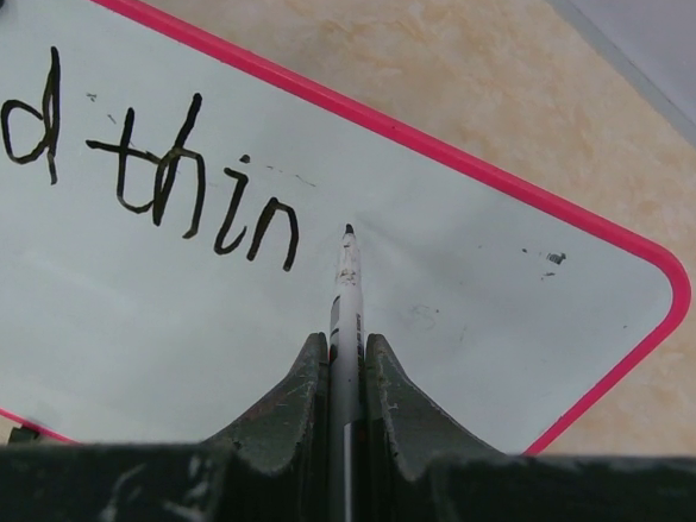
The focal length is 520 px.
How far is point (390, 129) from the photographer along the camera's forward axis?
0.176 metres

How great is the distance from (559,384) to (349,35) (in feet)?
1.153

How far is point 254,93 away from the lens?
0.593 feet

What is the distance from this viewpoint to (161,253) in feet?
0.767

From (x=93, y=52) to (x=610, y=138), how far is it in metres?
0.432

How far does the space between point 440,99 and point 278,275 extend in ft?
0.954

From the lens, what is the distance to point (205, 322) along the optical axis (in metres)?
0.253

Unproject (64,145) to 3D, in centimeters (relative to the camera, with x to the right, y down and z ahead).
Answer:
(-11.5, -4.7, 21.3)

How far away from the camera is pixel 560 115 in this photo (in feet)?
1.508

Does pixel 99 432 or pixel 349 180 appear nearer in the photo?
pixel 349 180

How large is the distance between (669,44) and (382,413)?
19.70 inches

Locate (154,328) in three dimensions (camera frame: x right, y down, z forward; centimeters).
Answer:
(-9.9, 3.5, 26.4)

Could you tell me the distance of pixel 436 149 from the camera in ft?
0.576

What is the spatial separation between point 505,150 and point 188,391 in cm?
32.6

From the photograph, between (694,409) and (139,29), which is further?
(694,409)

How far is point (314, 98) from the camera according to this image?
0.579 feet

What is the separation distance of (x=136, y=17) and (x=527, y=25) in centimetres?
40.2

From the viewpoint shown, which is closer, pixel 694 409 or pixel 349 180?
pixel 349 180

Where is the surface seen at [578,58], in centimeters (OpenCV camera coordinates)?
(21.4, -18.8, 47.1)

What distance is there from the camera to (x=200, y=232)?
22.1 cm

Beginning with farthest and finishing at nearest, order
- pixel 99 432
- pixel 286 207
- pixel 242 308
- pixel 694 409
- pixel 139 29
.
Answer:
1. pixel 694 409
2. pixel 99 432
3. pixel 242 308
4. pixel 286 207
5. pixel 139 29

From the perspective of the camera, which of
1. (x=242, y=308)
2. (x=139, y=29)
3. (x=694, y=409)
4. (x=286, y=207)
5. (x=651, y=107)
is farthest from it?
(x=651, y=107)

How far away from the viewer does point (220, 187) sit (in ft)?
0.675
